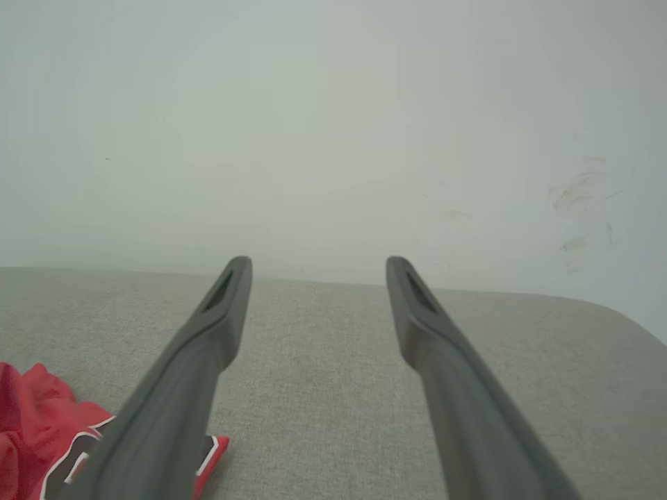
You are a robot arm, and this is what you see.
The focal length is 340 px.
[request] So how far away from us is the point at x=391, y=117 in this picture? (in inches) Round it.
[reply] 22 in from the camera.
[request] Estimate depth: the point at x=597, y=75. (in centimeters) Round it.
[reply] Looks like 50 cm.
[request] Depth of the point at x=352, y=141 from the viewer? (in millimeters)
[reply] Somewhere near 574 mm.
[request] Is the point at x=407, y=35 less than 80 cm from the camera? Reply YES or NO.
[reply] YES
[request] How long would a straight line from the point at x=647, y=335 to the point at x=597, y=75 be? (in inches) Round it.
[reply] Approximately 15 in.
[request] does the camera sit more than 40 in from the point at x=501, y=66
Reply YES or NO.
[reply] NO
